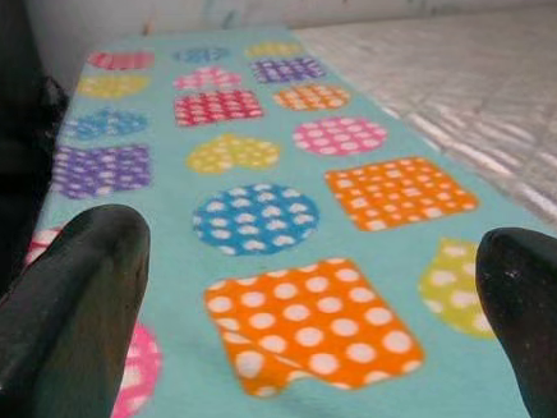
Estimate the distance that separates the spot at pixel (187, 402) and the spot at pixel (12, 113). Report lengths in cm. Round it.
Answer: 88cm.
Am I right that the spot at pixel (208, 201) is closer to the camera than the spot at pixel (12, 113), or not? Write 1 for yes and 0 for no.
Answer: 1
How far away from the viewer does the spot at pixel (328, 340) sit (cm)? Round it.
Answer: 38cm.
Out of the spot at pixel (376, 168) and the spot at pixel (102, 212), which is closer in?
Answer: The spot at pixel (102, 212).
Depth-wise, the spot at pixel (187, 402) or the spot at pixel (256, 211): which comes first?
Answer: The spot at pixel (187, 402).
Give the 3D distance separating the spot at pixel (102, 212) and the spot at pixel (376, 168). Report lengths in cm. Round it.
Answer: 56cm.
